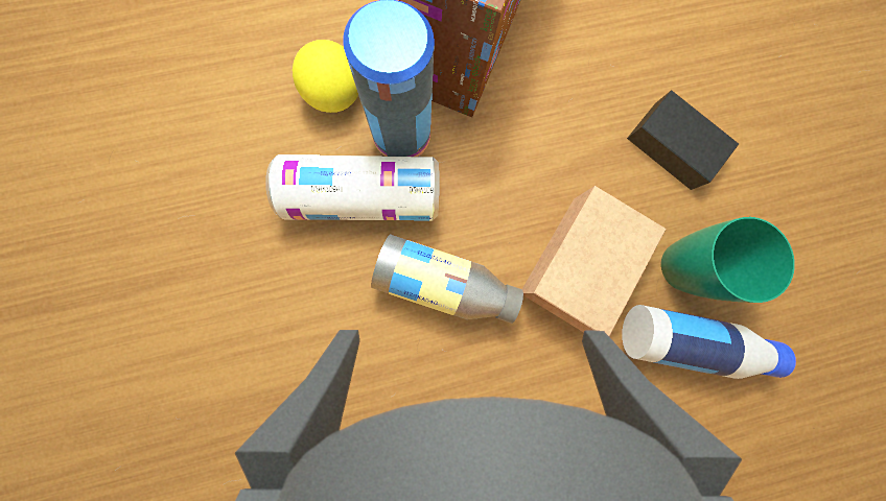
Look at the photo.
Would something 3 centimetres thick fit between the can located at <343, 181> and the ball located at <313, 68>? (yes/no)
Yes.
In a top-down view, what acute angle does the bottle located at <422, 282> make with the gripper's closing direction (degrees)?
18
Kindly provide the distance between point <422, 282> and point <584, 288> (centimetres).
13
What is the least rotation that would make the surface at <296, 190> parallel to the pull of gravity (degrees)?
69
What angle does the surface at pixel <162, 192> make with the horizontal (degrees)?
0
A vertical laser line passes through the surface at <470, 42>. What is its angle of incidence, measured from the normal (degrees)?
90
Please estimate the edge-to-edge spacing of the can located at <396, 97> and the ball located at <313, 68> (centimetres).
2
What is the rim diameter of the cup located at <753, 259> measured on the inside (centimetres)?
6
